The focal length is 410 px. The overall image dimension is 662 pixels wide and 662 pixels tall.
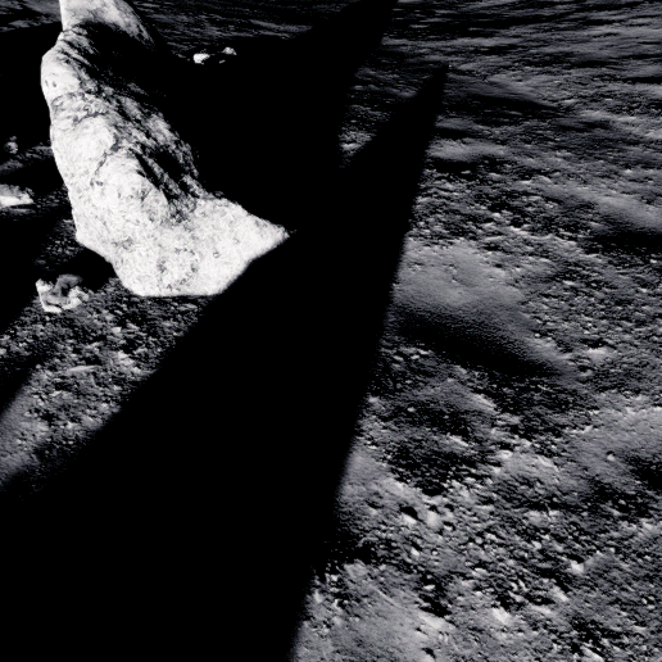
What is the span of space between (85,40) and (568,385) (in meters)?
4.91

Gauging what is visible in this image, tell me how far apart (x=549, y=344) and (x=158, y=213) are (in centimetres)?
353

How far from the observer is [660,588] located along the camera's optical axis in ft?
8.01

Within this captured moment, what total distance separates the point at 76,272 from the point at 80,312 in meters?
0.50

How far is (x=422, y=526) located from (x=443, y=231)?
315 cm

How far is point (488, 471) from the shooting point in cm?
285

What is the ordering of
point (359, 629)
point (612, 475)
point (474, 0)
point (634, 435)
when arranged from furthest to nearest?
point (474, 0), point (634, 435), point (612, 475), point (359, 629)

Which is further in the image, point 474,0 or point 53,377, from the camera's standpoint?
point 474,0

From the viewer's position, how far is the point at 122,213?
3.37m

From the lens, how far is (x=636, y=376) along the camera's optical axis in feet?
11.1

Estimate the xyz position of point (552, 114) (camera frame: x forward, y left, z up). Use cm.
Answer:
(697, -353, 348)

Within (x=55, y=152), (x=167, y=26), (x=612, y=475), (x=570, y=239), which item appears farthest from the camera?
(x=167, y=26)

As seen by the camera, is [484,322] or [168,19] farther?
[168,19]

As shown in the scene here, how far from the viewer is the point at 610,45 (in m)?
8.88

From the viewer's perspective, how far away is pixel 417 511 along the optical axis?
2.67 metres

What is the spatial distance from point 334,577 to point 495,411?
1.66 m

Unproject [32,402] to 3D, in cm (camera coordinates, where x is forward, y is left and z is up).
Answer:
(294, 227, -54)

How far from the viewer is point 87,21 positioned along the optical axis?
3619 mm

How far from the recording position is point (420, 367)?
3.42 meters

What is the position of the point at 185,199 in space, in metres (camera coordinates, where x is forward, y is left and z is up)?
(3.67, 1.34, 1.20)

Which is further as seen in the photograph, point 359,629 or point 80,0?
point 80,0

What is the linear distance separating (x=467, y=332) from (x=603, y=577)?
190 cm

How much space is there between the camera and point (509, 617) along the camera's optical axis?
232 centimetres
